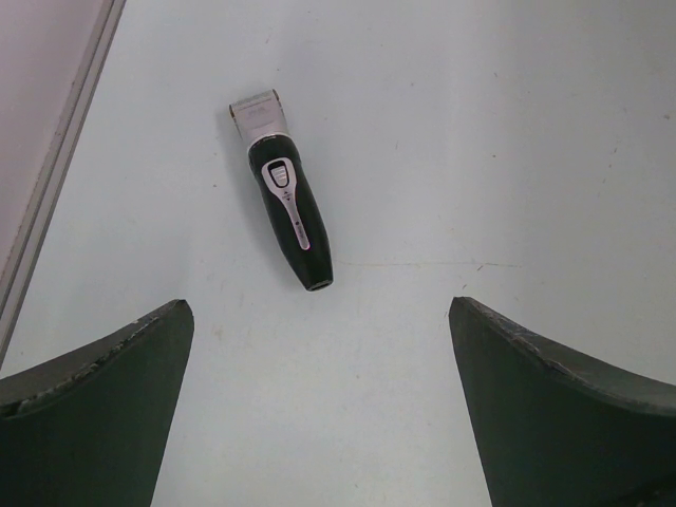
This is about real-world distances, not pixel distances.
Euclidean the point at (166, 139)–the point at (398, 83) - 8.6 in
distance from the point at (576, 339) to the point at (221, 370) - 10.2 in
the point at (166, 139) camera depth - 16.2 in
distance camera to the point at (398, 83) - 16.4 in
